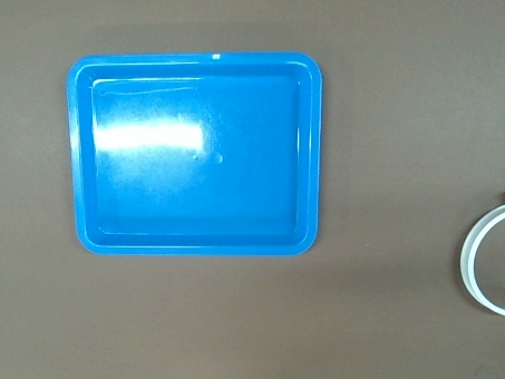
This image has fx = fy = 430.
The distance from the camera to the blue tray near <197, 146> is 0.599 metres.
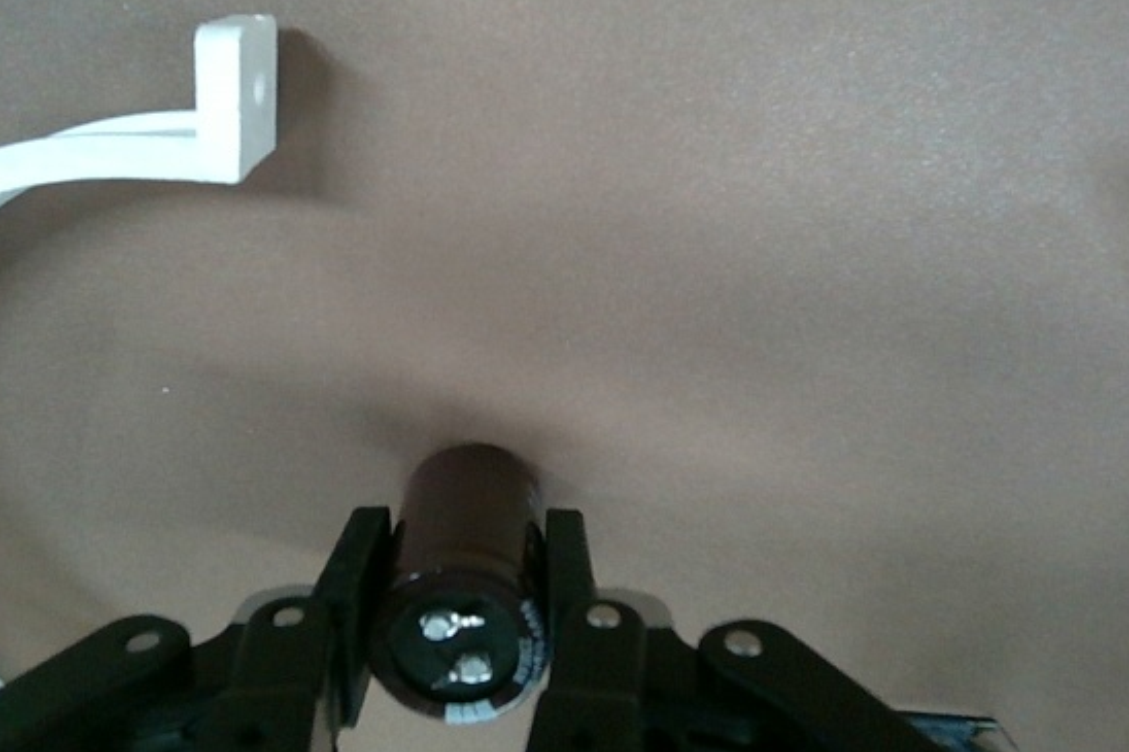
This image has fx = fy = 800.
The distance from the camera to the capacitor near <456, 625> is 0.123 metres.
